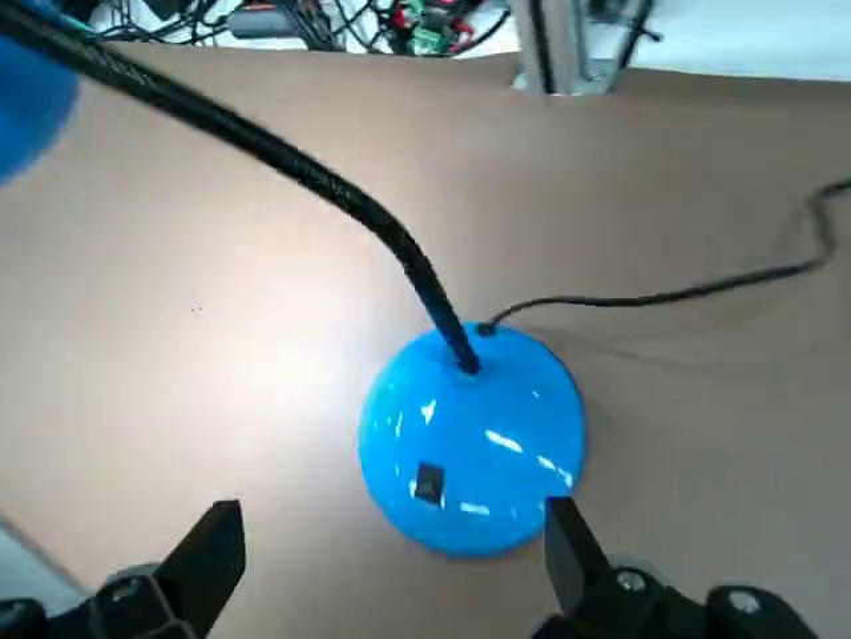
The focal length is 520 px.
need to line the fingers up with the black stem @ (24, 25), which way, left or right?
Confirmed: left.

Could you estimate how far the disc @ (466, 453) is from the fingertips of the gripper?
It measures 141 millimetres.

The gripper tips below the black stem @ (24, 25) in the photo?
Yes.

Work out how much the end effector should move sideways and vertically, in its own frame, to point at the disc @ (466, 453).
In the gripper's frame, pointing the fingers straight at the disc @ (466, 453) calls for a shift of 30 millimetres to the right and 36 millimetres down.

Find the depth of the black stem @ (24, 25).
The camera is 112 millimetres from the black stem @ (24, 25).

